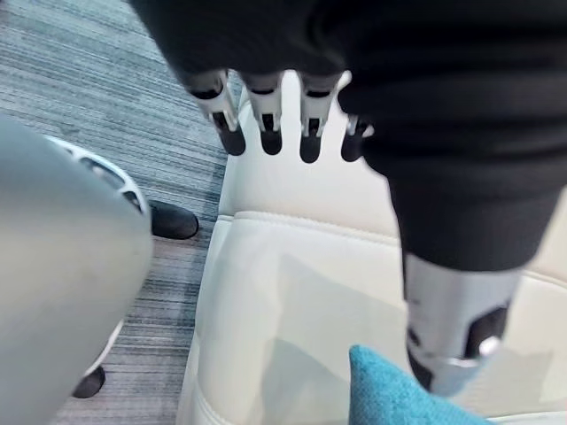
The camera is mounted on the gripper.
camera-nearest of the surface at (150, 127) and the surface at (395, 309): the surface at (395, 309)
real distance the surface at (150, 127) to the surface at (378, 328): 54 centimetres
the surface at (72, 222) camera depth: 14 centimetres
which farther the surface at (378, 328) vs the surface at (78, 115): the surface at (78, 115)
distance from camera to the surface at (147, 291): 51 centimetres
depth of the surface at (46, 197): 13 centimetres
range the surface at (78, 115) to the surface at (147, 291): 35 centimetres
